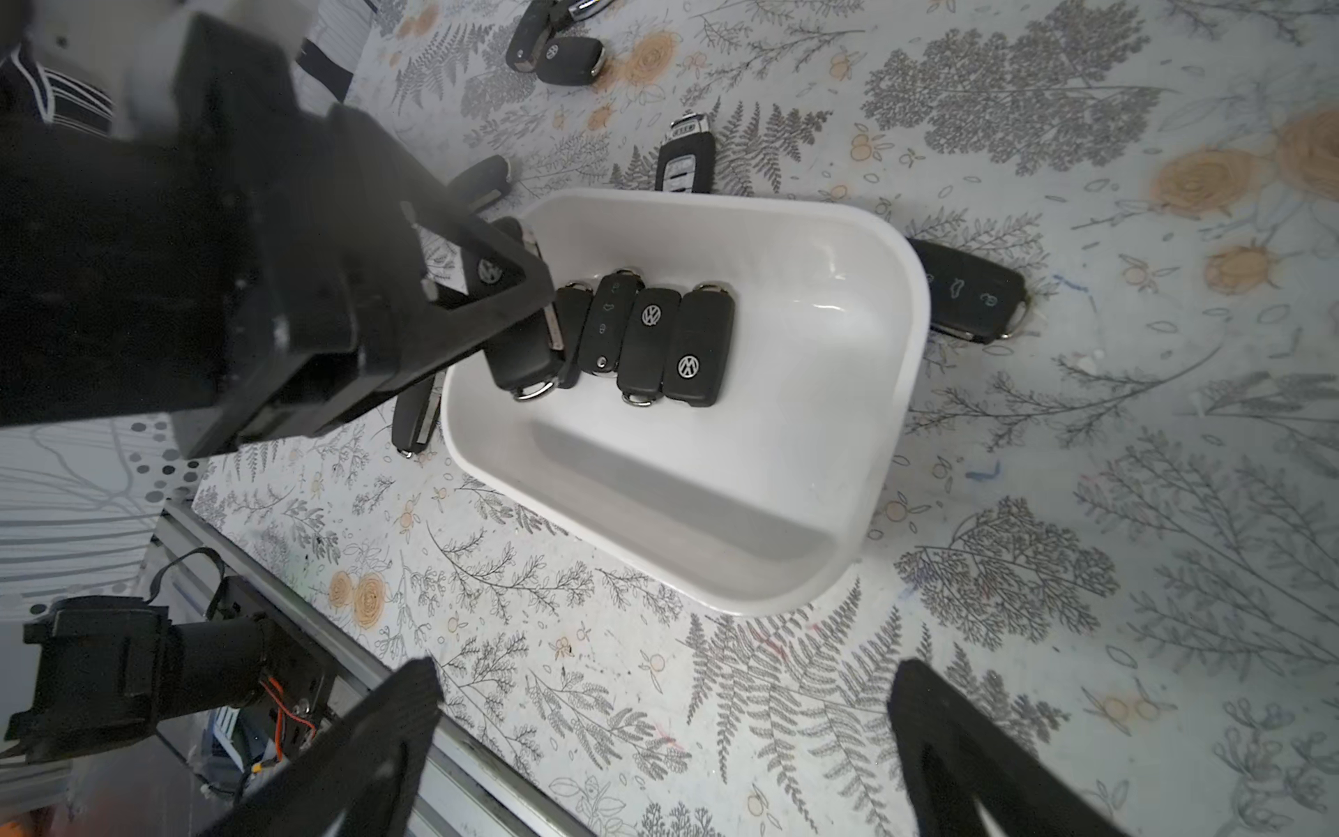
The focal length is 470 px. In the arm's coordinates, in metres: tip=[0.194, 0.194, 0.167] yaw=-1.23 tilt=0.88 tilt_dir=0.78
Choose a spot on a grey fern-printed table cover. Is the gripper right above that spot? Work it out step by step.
Grey fern-printed table cover: pixel (1099, 559)
Where the gripper would land: (810, 627)
Gap right in the image ≈ 0.113 m
Gap up in the image ≈ 0.028 m
Image right, in the arm's axes = (cos(yaw), sin(yaw)) = (cos(-1.23), sin(-1.23)) = (0.334, -0.942)
Image up, in the arm's axes = (-sin(yaw), cos(yaw)) = (0.942, 0.334)
Move = gap right × image right + gap up × image up = 0.113 × (0.334, -0.942) + 0.028 × (0.942, 0.334) = (0.064, -0.097) m
New position = tip + move = (0.194, 0.194) + (0.064, -0.097) = (0.258, 0.097) m
Distance to move = √(0.064² + (-0.097)²) = 0.116 m
Lined up (within 0.02 m)? 0.116 ≥ 0.02, so no
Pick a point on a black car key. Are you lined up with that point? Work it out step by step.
Black car key: pixel (704, 323)
Where the gripper would land: (810, 627)
Gap right in the image ≈ -0.043 m
Gap up in the image ≈ 0.149 m
Image right, in the arm's axes = (cos(yaw), sin(yaw)) = (cos(-1.23), sin(-1.23)) = (0.334, -0.942)
Image up, in the arm's axes = (-sin(yaw), cos(yaw)) = (0.942, 0.334)
Move = gap right × image right + gap up × image up = -0.043 × (0.334, -0.942) + 0.149 × (0.942, 0.334) = (0.126, 0.090) m
New position = tip + move = (0.194, 0.194) + (0.126, 0.090) = (0.320, 0.284) m
Distance to move = √(0.126² + 0.090²) = 0.155 m
Lined up (within 0.02 m)? 0.155 ≥ 0.02, so no
